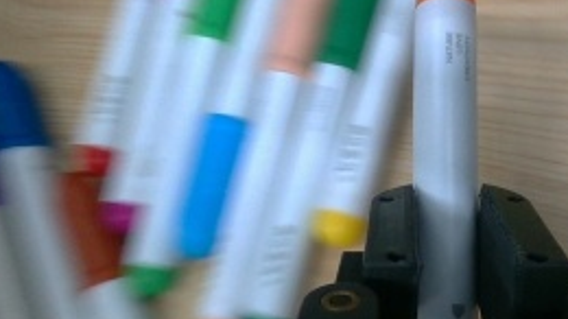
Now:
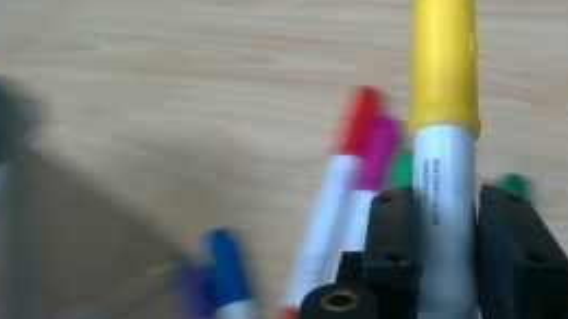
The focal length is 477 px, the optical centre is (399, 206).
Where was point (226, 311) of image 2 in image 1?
[6, 158]
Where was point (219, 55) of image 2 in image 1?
out of view
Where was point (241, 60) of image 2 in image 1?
out of view
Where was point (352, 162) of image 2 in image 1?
out of view
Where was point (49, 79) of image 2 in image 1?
out of view
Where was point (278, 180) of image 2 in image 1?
out of view
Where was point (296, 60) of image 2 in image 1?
out of view
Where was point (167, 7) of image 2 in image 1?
out of view
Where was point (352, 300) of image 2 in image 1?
on the gripper
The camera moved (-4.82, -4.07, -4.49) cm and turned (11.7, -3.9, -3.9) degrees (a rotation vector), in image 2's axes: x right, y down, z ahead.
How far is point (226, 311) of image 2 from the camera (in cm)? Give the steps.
Same point in image 1: (6, 158)
Lens distortion: small
Without the rotation = (6, 158) rotated by (-11.7, 3.9, 3.9) degrees = (60, 231)
Shift in x = 60 - 226 = -166 px
Pixels from centre = 60 - 399 = -339 px
Depth = (focal length * move right - pixels from centre * move ahead) / shift = (477 * (-4.82) - (-339) * (-4.49)) / (-166) = (-2299.14 - 1522.11) / (-166) = -3821.25 / (-166) = 23.0 cm
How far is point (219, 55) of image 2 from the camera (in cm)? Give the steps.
Same point in image 1: out of view, so can't triangulate
Depth by eye: about 33.3 cm
